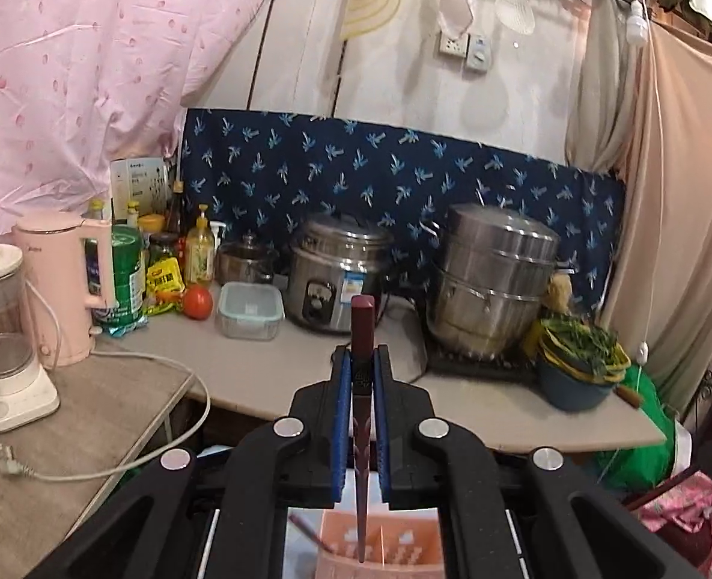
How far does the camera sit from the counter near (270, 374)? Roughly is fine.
27 inches.
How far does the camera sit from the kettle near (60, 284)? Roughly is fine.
18 inches.
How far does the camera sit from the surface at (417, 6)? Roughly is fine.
37 inches.
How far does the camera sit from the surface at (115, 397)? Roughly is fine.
19 inches.
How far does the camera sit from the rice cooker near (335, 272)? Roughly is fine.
32 inches.
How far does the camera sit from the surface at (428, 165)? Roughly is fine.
39 inches.
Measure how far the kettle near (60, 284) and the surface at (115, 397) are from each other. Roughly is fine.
8 inches.
